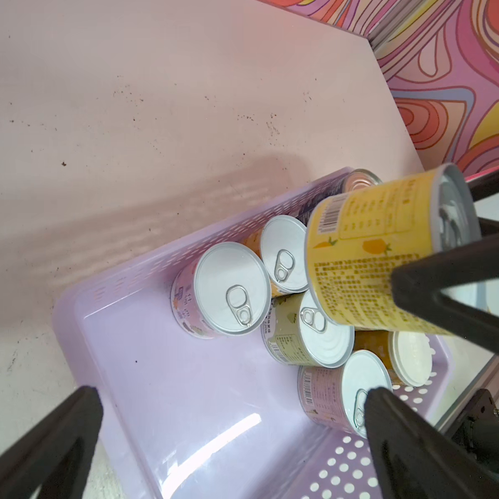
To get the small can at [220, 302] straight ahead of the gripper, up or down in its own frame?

down

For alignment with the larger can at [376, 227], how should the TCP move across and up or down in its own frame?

6.9 centimeters right; 3.4 centimeters up

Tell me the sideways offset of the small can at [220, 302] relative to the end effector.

0.9 centimeters left

